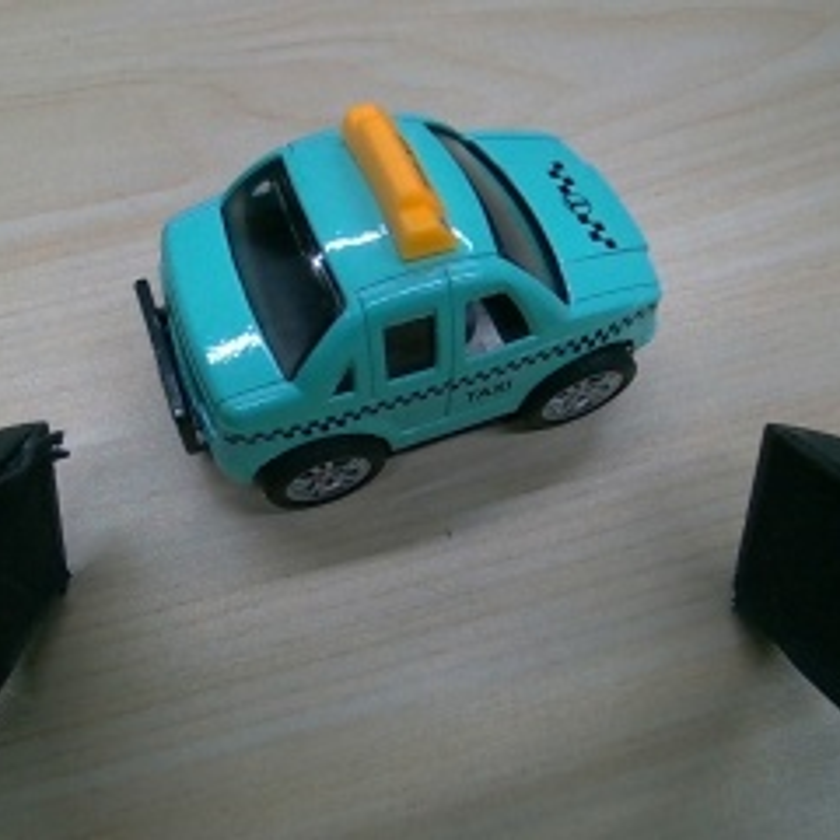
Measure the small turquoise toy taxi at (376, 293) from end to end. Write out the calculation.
Real span ≈ 6.5 cm
Edge pixels: (158, 366), (623, 211)
Apparent span = √((623 - 158)² + (366 - 211)²) = 490 px
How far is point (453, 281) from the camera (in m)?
0.083
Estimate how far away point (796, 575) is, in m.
0.078
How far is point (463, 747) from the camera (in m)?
0.091
